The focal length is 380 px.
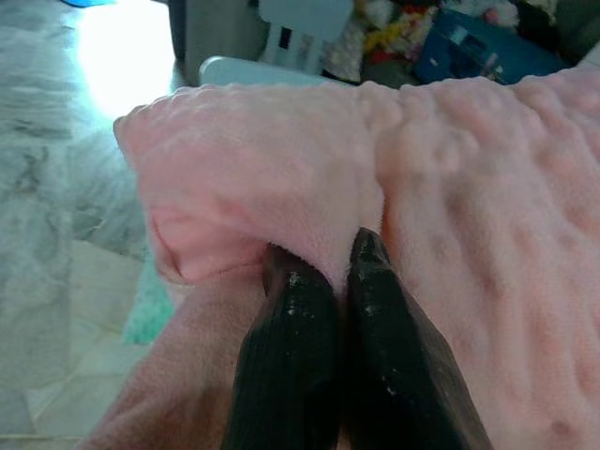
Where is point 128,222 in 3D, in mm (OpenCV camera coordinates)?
(-524, -6, 1137)

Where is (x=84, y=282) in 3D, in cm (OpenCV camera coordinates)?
(-55.6, 14.7, 96.3)

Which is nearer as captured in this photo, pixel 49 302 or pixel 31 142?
pixel 49 302

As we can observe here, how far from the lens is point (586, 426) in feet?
0.298

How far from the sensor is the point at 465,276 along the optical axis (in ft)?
0.334

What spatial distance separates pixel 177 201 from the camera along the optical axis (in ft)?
0.331

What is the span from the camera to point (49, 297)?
0.912 meters

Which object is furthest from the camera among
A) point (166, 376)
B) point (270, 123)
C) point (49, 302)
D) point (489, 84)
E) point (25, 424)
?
point (49, 302)

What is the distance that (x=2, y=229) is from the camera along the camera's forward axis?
1.005 m

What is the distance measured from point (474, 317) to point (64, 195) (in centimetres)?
130.6

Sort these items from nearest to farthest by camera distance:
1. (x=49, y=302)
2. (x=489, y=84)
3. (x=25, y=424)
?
1. (x=489, y=84)
2. (x=25, y=424)
3. (x=49, y=302)

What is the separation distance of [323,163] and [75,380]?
0.931 metres

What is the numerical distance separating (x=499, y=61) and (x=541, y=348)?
1248mm

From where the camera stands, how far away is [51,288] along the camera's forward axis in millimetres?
930

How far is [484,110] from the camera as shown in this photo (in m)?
0.143

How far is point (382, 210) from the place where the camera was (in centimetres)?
11.3

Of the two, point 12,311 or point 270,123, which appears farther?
point 12,311

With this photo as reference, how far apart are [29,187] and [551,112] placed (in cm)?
134.5

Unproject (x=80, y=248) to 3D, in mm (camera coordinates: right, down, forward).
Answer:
(-606, 65, 1027)

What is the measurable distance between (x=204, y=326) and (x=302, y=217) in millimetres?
35

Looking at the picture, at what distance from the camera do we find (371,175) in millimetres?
114

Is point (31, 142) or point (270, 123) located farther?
point (31, 142)

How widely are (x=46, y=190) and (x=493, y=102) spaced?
130.6cm
